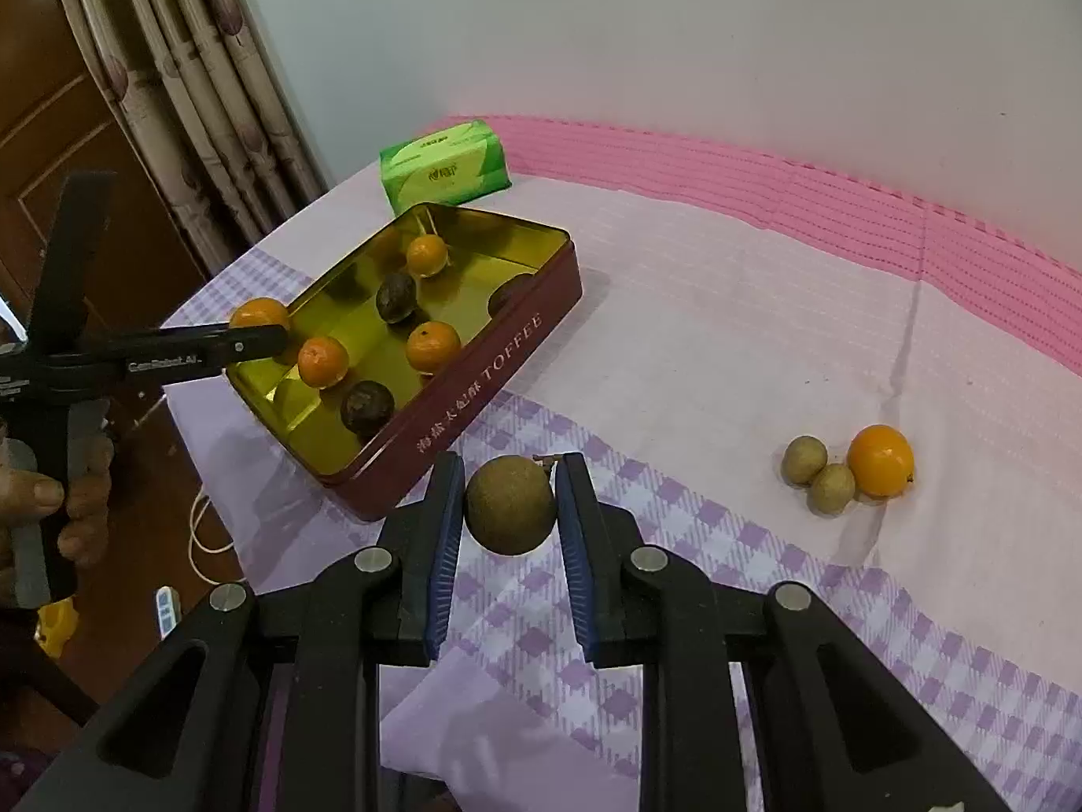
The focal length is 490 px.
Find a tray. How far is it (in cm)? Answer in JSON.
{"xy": [373, 474], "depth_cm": 25.1}
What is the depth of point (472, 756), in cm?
15.9
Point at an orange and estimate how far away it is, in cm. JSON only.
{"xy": [880, 456], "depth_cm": 18.4}
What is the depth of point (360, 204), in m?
0.581
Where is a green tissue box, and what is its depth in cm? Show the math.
Position in the image: (456, 165)
Edges: (384, 189), (502, 149)
Size in the image = √((502 - 384)² + (189 - 149)²) = 125 px
Actual size ≈ 13.0 cm
Depth = focal length × actual size / size in the image = 490 × 13.0 / 125 = 51.0 cm
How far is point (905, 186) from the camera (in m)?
0.348
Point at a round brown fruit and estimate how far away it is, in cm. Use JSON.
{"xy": [509, 503], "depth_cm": 10.5}
